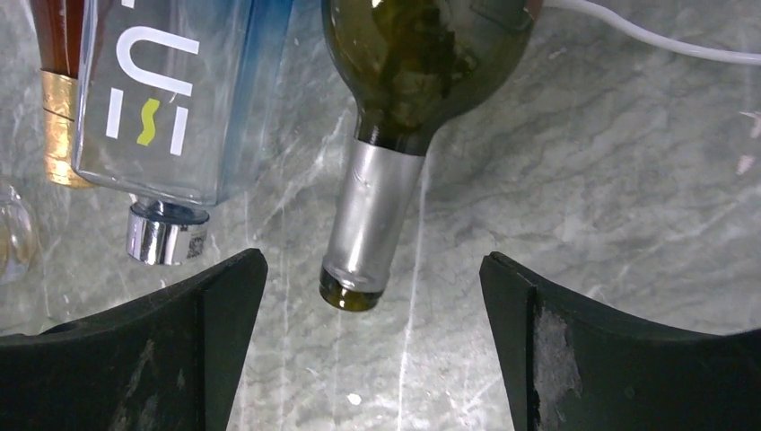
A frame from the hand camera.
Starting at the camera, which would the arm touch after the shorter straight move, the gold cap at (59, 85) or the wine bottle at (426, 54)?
the wine bottle

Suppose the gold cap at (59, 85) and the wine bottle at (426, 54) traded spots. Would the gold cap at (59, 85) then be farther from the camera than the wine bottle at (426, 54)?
no

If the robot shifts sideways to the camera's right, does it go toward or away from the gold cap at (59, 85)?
away from

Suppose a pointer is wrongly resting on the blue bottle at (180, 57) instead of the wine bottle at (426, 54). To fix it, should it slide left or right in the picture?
right

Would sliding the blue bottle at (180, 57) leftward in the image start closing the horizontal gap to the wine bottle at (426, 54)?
no

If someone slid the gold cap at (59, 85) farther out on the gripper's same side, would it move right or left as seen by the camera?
left

